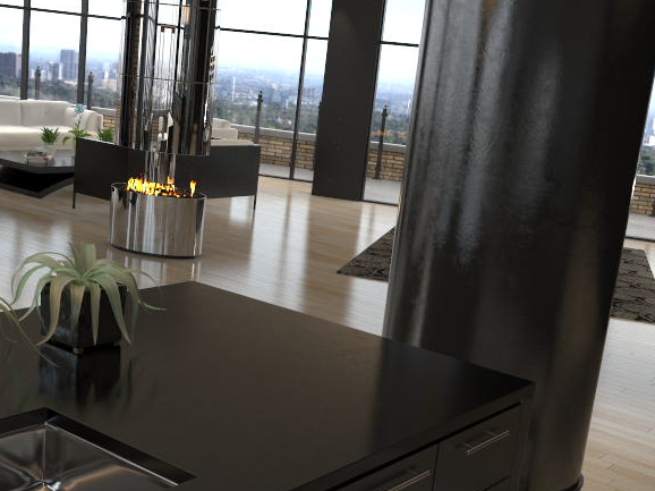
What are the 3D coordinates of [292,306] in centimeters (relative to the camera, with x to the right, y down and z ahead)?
(-26, 45, 733)

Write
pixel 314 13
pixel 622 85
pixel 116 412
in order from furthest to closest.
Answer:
pixel 314 13, pixel 622 85, pixel 116 412

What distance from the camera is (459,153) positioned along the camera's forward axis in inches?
143

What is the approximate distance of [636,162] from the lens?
151 inches

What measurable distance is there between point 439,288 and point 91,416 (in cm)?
201

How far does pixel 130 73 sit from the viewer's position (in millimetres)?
8307

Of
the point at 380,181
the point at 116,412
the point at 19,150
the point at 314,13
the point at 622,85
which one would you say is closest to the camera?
the point at 116,412

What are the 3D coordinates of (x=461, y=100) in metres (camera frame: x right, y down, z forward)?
(0.47, -0.51, 3.62)

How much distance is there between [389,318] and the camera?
12.8ft

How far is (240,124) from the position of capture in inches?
582

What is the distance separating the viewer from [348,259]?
9317 millimetres

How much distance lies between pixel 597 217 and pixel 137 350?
2.00 m

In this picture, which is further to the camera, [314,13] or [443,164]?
[314,13]

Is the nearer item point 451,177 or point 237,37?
point 451,177

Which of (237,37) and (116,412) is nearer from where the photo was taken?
(116,412)

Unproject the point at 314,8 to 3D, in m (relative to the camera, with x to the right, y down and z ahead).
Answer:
(-0.19, -3.31, 14.26)

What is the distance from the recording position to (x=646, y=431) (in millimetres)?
5499

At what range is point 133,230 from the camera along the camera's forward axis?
847cm

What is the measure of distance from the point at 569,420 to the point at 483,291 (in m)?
0.65

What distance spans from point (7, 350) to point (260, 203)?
9.88m

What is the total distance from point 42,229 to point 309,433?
25.0ft

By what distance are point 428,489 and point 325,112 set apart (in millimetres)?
11197

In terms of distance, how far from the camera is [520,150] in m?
3.60
